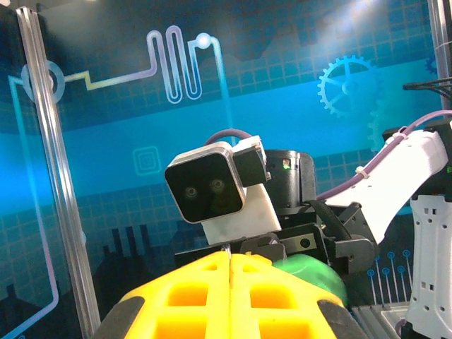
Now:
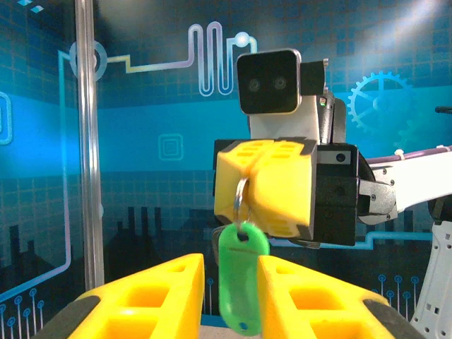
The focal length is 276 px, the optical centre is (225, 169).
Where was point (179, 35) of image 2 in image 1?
[137, 44]
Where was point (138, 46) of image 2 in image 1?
[96, 61]
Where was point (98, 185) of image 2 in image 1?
[76, 211]
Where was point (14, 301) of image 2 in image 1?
out of view
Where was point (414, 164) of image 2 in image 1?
moved
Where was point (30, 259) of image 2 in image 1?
[12, 305]
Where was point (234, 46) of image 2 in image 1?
[196, 48]
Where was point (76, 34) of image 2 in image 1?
[26, 56]
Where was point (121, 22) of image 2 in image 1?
[74, 37]
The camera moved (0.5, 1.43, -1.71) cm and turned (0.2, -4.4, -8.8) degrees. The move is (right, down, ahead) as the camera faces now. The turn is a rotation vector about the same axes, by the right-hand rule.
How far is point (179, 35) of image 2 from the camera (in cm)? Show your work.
In image 1: (137, 44)
Lens distortion: small
Corrected for the turn = (137, 44) rotated by (-0.2, 4.4, 8.8) degrees = (179, 37)
Disparity in y = 37 − 35 = 2 px, too small to triangulate
Estimated depth ≈ 76.0 cm
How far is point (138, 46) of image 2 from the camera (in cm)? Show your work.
In image 1: (96, 61)
Lens distortion: small
Corrected for the turn = (96, 61) rotated by (-0.2, 4.4, 8.8) degrees = (138, 49)
Disparity in y = 49 − 46 = 3 px, too small to triangulate
Estimated depth ≈ 78.6 cm
